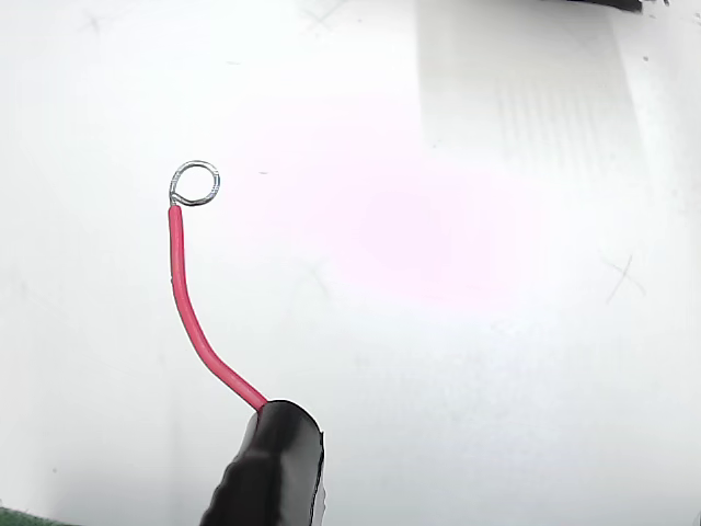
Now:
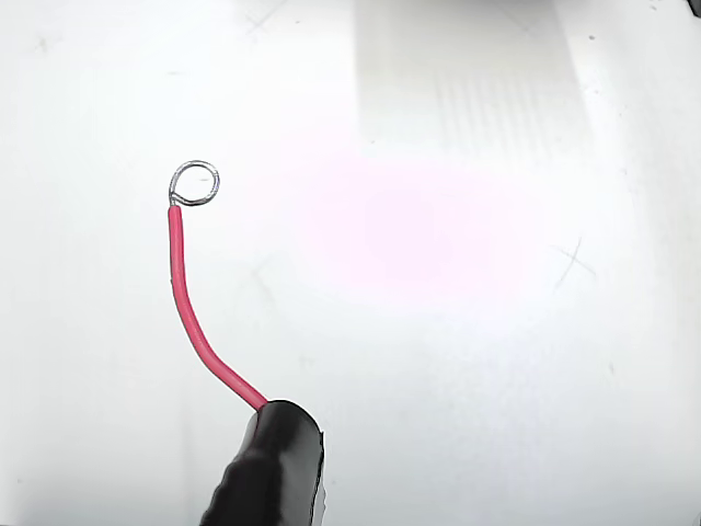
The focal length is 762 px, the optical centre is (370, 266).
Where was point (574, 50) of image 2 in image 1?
[629, 70]
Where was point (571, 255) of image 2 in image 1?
[621, 271]
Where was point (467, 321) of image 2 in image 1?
[520, 330]
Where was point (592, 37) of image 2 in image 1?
[645, 58]
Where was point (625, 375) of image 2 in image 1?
[668, 391]
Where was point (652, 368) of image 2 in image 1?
[693, 386]
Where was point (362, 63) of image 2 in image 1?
[423, 65]
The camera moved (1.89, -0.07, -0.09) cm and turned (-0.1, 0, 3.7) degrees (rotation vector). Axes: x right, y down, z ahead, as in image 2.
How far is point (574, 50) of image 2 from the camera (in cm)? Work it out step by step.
Match in image 1: (629, 70)
Lens distortion: too large to triangulate
Estimated depth ≈ 29.8 cm
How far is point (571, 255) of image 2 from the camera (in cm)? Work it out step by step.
Match in image 1: (621, 271)
Lens distortion: too large to triangulate
Estimated depth ≈ 25.7 cm
